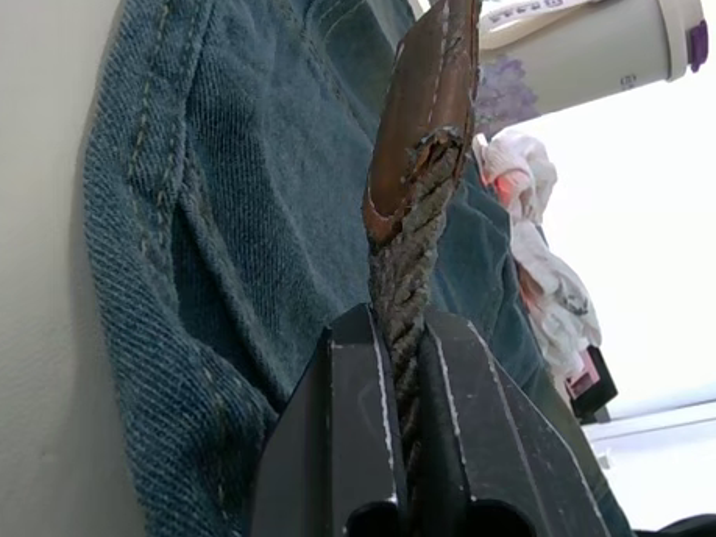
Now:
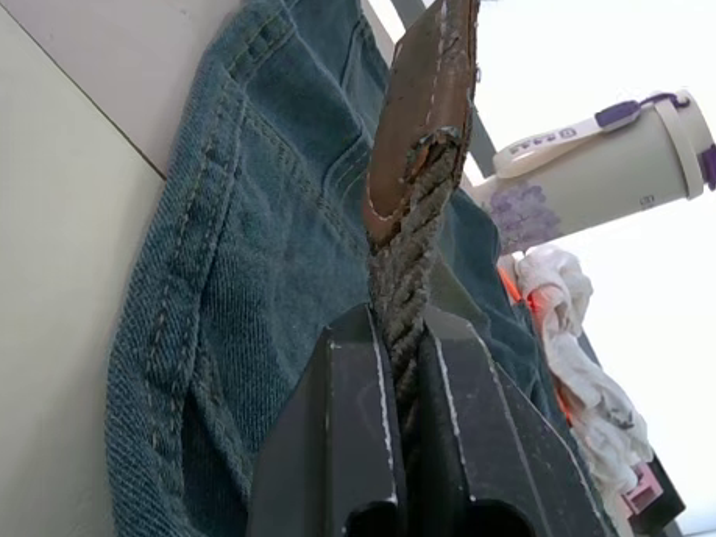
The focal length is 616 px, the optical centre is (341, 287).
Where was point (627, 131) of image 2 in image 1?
[616, 2]
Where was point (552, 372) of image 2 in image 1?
[514, 258]
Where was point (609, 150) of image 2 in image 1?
[595, 22]
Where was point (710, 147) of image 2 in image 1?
[699, 23]
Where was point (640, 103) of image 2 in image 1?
out of view
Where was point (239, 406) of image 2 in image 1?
[230, 231]
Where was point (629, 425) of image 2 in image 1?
[583, 311]
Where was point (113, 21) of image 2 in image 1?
out of view
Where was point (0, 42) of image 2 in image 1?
out of view
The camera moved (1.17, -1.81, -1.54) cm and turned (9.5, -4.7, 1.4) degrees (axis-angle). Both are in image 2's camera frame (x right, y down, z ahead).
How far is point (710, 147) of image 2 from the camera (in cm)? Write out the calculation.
Match in image 1: (699, 23)
Lens distortion: too large to triangulate
Depth ≈ 44.3 cm
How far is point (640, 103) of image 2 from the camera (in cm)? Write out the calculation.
Match in image 1: out of view, so can't triangulate
Depth ≈ 45.3 cm
